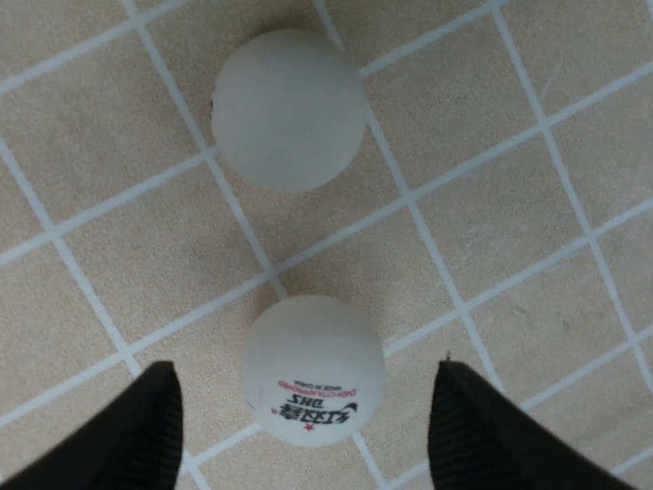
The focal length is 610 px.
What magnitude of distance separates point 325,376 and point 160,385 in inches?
2.11

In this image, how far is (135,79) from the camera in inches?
6.55

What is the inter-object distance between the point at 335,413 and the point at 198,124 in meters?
0.087

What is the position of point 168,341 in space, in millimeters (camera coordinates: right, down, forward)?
(-46, 28, 176)

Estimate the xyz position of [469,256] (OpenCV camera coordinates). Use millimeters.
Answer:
(44, 4, 194)

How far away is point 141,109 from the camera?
0.550 ft

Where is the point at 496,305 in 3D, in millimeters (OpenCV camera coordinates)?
(54, 19, 198)

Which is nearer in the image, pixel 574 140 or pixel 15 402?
pixel 15 402

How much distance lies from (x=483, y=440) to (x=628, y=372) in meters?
0.143

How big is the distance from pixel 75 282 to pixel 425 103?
11.4 centimetres

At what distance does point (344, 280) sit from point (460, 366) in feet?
0.248

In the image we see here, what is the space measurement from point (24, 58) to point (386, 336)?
12.9 centimetres

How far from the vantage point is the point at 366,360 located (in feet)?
0.498

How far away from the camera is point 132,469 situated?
0.278 feet

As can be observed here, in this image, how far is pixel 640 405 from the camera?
213 mm

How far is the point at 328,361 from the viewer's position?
14.7 centimetres

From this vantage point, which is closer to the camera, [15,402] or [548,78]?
[15,402]

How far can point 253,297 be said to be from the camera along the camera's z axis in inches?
7.09

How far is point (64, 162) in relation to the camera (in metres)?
0.165

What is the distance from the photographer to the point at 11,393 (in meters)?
0.167
